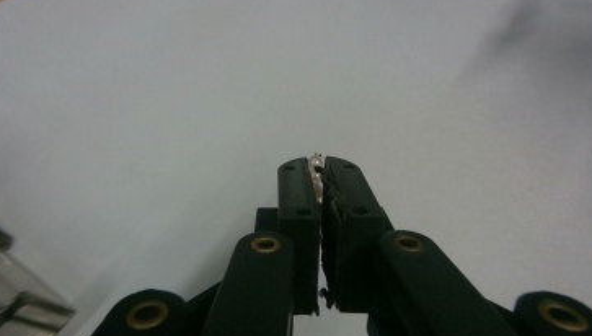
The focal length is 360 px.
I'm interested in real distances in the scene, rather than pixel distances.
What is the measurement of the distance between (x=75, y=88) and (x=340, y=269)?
0.686ft

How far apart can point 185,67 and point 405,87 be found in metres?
0.139

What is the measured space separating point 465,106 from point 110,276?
0.210 metres

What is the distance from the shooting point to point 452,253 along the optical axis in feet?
0.536

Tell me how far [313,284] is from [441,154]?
0.142 meters

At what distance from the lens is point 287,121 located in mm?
203

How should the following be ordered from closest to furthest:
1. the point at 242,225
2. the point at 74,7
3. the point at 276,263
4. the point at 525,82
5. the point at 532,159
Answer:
the point at 276,263 → the point at 242,225 → the point at 532,159 → the point at 525,82 → the point at 74,7

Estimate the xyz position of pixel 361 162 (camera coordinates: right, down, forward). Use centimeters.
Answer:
(3.4, -0.3, 18.9)

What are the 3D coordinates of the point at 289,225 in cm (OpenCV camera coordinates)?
(-0.1, 1.3, 7.7)

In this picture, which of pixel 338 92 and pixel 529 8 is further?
pixel 529 8

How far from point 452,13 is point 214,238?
235 mm

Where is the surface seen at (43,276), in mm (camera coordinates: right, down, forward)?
(-111, 48, 149)

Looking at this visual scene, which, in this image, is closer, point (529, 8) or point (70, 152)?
point (70, 152)

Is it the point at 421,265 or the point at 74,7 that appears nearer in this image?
the point at 421,265

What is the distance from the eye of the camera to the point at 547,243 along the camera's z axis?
0.168m

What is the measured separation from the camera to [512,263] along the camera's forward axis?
0.532 feet

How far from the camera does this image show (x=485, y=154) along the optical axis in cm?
19.6

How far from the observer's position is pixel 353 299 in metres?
0.081

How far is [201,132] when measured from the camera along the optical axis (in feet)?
0.645

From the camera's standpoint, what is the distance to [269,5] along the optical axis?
26.5 centimetres

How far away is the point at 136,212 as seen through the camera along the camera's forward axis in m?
0.168

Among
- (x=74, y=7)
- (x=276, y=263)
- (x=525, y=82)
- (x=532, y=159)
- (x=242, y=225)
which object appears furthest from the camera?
(x=74, y=7)

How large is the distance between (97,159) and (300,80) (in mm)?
125
